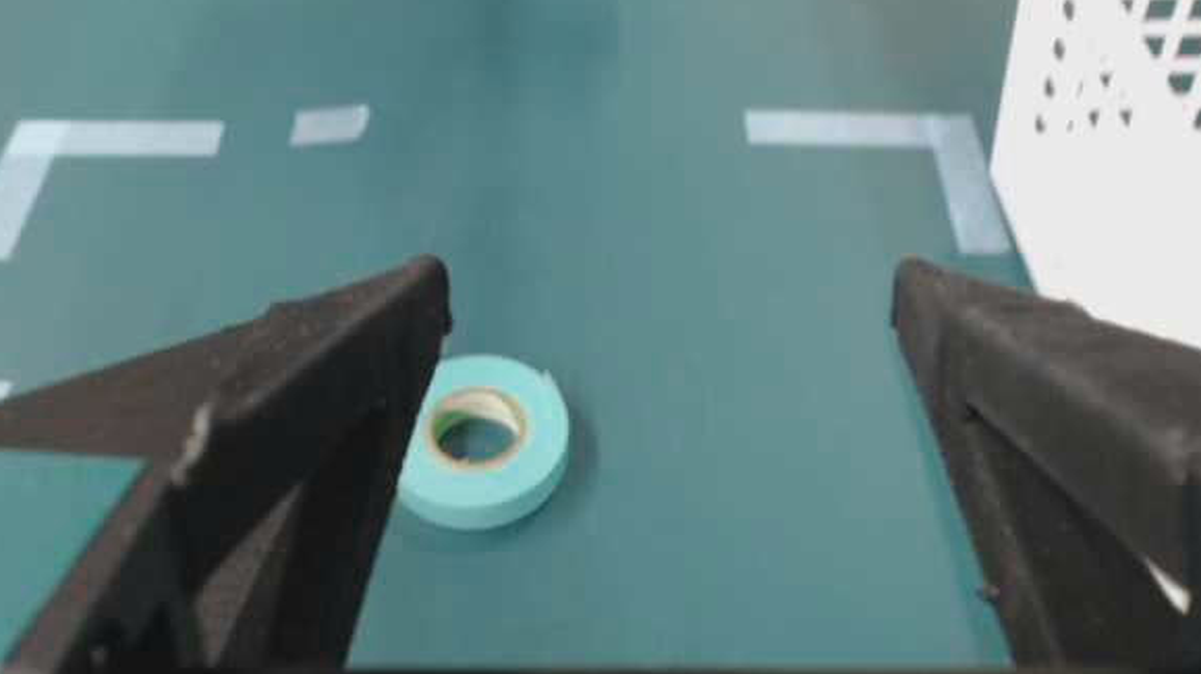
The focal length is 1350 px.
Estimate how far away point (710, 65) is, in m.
0.532
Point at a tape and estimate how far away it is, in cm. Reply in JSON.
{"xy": [451, 490], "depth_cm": 37.2}
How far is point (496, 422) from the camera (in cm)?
40.3
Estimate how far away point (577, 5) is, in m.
0.557
